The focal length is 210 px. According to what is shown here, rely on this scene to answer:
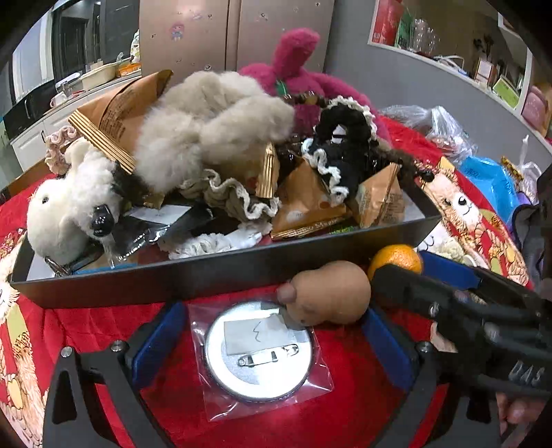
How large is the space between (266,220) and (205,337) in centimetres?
7.2

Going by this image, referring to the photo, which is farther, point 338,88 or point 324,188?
point 338,88

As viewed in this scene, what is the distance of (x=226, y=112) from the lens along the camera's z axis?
83mm

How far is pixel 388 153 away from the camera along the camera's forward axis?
120 mm

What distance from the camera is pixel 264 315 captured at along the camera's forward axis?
0.10m

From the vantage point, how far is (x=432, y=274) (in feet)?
0.42

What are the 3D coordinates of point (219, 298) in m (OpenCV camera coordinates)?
(-0.029, 0.033, 0.111)

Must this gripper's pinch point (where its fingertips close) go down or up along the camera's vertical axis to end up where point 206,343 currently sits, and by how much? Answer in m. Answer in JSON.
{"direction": "down", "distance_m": 0.018}

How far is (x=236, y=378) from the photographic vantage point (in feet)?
0.27

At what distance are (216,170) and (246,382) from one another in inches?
4.10

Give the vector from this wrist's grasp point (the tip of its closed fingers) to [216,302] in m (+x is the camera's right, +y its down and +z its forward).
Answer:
(-0.030, 0.001, -0.021)

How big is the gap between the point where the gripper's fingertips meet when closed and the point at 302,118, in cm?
13.6

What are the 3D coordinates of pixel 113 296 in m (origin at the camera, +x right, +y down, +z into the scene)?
(-0.085, 0.032, 0.088)

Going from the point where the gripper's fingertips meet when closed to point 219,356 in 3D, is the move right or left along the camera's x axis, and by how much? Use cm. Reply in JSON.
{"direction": "left", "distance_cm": 2.5}

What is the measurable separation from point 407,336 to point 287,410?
0.07 meters

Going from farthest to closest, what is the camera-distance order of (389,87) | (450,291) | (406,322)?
1. (389,87)
2. (406,322)
3. (450,291)

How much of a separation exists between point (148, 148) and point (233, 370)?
11.5cm

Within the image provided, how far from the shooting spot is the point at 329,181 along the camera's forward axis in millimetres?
105

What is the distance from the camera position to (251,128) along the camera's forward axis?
0.08m

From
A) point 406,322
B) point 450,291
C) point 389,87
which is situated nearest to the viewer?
point 450,291

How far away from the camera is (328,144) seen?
0.390 ft

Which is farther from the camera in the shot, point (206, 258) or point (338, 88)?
point (338, 88)

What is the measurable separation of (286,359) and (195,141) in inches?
4.46

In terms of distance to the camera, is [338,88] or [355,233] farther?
[338,88]

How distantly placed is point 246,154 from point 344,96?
0.13 meters

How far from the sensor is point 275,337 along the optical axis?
0.10 metres

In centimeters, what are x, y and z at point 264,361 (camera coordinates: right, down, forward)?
(-0.4, 6.0, 9.0)
